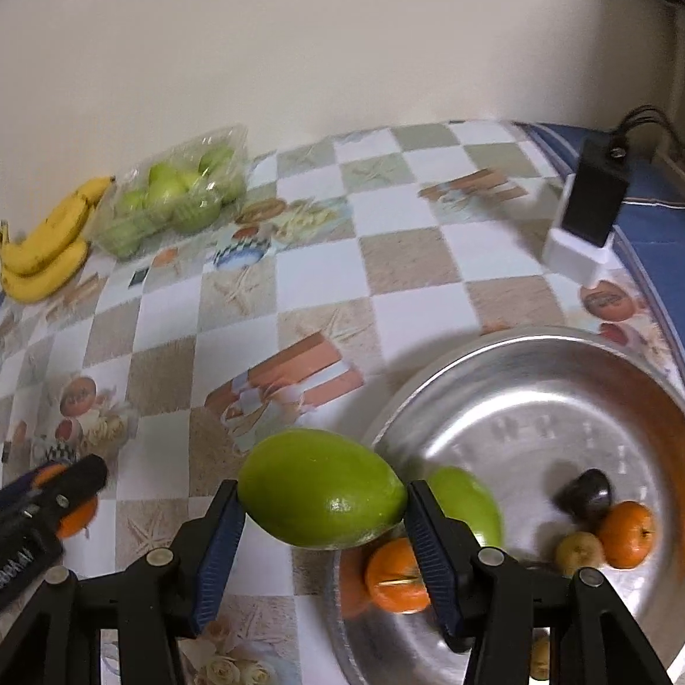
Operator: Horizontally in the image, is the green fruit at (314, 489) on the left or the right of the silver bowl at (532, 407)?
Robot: left
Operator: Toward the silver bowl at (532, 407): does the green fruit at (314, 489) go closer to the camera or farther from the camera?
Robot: farther
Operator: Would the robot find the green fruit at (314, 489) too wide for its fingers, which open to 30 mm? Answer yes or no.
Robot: yes
